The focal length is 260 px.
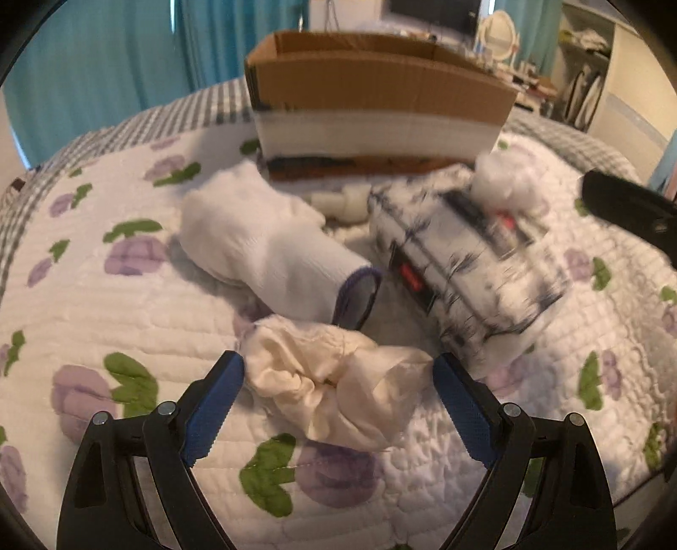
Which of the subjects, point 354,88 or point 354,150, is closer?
point 354,88

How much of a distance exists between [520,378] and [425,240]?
0.335ft

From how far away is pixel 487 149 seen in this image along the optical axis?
0.614 feet

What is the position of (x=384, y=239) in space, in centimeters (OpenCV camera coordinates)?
(2.7, -2.5, 14.2)

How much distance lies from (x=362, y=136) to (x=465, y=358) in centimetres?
16.2

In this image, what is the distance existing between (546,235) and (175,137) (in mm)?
366

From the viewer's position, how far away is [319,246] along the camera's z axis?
0.110 m

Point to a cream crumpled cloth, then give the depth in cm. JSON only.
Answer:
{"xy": [334, 382], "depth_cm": 10.2}

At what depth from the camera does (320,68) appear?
0.119 meters

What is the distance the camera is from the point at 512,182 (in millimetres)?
98

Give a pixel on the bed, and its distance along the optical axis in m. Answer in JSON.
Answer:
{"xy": [127, 309], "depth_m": 0.125}

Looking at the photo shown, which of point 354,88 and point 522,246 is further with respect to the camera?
point 354,88

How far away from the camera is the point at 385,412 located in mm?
90

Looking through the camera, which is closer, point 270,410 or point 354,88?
point 270,410

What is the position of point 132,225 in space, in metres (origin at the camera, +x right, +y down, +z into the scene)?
(-0.169, -0.049, 0.165)

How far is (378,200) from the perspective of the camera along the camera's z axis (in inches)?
5.40

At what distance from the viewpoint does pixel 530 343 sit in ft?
0.303

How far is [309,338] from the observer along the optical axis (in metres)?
0.102

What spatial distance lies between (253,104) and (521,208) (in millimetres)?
178
